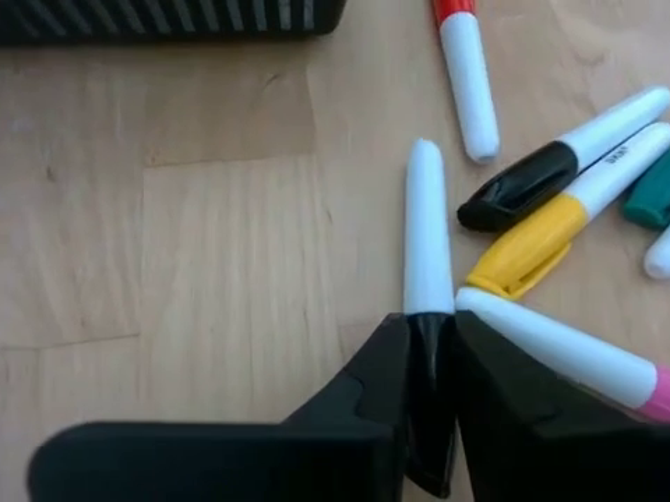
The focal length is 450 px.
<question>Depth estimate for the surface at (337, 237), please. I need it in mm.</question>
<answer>125</answer>
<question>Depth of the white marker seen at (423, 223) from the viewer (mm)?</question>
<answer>117</answer>
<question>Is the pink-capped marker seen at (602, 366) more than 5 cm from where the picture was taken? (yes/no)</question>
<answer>Yes.</answer>
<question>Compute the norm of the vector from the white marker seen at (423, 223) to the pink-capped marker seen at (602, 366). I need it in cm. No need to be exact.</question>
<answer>6</answer>
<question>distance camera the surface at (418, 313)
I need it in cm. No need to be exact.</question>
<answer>10</answer>
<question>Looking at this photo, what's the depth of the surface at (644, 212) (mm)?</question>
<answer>125</answer>
